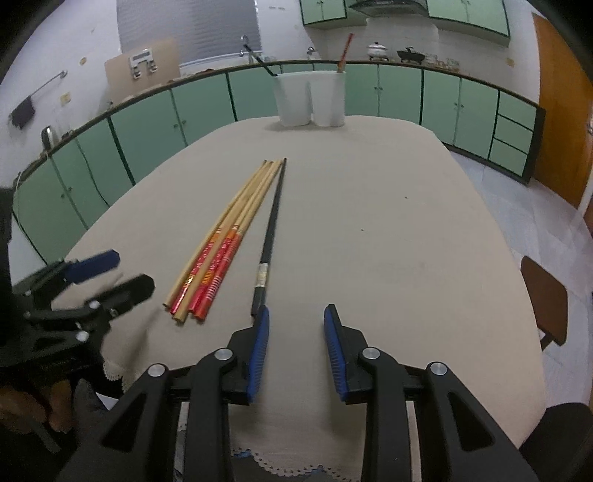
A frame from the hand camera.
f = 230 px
[request] Could you check which is nearer to the camera, the spot at pixel 274,106 or the single black chopstick at 270,237?
[reply] the single black chopstick at 270,237
[request] Tell me which of the spot at pixel 295,430 and the spot at pixel 417,228 sits nearer to the lens.
[reply] the spot at pixel 295,430
[request] i need the depth for the spot at pixel 374,352
[reply] 78 mm
